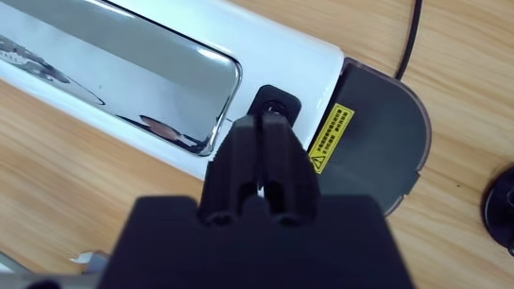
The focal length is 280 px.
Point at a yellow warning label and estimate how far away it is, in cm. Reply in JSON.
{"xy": [331, 138], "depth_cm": 17.4}
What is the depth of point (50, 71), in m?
0.140
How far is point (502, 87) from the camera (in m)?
0.299
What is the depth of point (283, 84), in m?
0.126
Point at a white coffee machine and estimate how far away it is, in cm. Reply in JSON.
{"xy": [257, 46], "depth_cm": 13.0}
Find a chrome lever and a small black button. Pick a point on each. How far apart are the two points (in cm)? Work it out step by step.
Chrome lever: at (87, 51), depth ≈ 13.3 cm
Small black button: at (278, 100), depth ≈ 12.5 cm
Offset in the image plane ≈ 9.3 cm
Depth offset = 13.3 - 12.5 = 0.8 cm
Total distance = sqrt(offset in the image plane^2 + depth offset^2) = sqrt(9.3^2 + 0.8^2) = 9.3 cm
